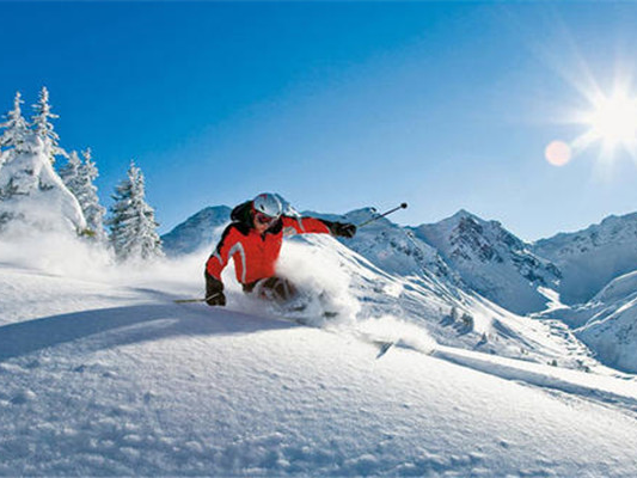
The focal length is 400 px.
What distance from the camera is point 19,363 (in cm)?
283

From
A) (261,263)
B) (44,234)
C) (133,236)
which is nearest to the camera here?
(261,263)

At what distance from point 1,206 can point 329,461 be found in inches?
883

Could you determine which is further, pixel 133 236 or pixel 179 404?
pixel 133 236

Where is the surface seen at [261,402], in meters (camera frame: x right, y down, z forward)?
(-0.40, 1.14, 2.75)

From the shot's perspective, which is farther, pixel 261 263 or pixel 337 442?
pixel 261 263

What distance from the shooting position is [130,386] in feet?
8.95

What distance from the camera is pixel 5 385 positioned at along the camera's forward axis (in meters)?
2.54

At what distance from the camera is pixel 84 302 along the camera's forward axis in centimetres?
464

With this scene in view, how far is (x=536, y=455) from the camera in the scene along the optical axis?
102 inches

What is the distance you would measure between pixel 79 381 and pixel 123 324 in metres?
1.31

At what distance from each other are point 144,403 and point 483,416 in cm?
243

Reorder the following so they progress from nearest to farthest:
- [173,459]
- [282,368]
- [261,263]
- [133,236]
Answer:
1. [173,459]
2. [282,368]
3. [261,263]
4. [133,236]

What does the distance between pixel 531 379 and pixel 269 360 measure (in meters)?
2.99

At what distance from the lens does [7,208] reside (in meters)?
18.7

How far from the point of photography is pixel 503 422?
2954 millimetres

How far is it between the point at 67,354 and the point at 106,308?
1.50 m

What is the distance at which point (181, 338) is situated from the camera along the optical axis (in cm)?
376

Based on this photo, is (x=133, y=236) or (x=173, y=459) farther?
(x=133, y=236)

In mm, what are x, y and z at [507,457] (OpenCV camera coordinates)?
(1175, 1362, 2516)

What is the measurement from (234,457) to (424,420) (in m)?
1.35

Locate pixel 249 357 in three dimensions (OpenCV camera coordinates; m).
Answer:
(-0.62, 1.05, 3.49)

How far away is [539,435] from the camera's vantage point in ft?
9.35
